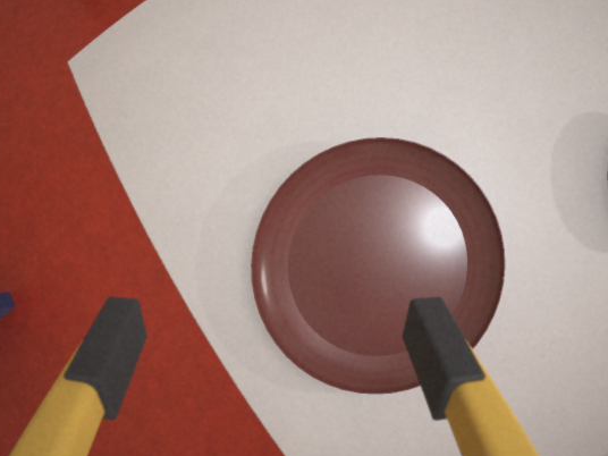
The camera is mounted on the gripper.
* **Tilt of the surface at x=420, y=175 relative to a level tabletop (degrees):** 26
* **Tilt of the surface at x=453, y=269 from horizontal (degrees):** 0
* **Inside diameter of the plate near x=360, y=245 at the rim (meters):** 0.210
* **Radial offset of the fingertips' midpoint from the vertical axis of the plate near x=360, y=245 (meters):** 0.048
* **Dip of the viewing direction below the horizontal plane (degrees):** 84
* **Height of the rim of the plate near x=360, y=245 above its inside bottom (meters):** 0.021
